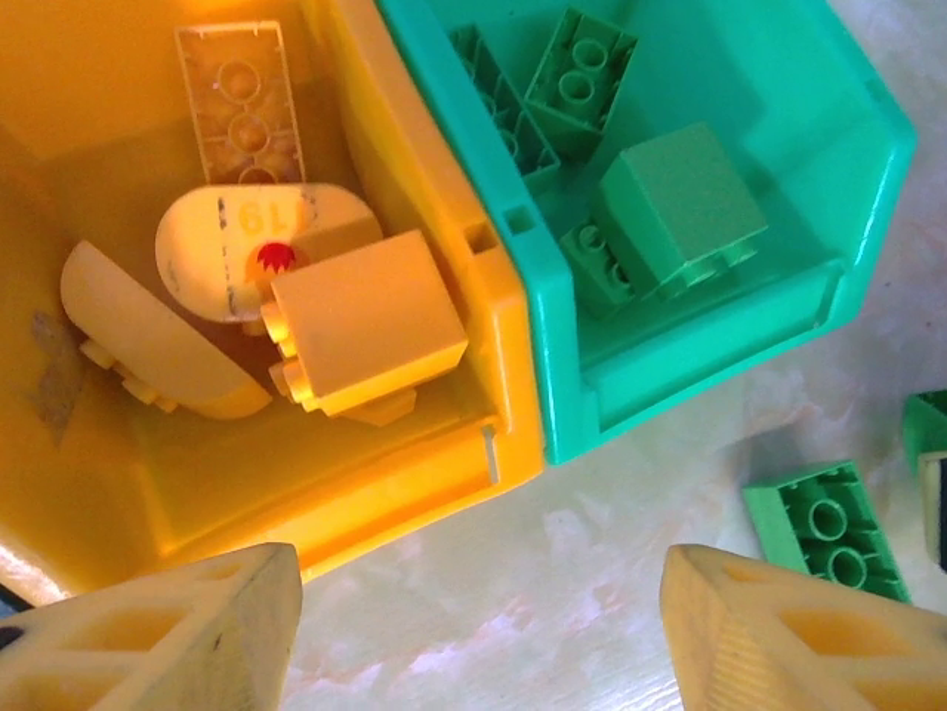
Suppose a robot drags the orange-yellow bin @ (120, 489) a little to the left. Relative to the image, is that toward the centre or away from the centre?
away from the centre
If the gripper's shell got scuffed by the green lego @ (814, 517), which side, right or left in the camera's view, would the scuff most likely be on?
right
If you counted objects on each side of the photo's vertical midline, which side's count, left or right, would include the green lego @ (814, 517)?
right
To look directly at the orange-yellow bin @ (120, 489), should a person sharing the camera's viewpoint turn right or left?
left
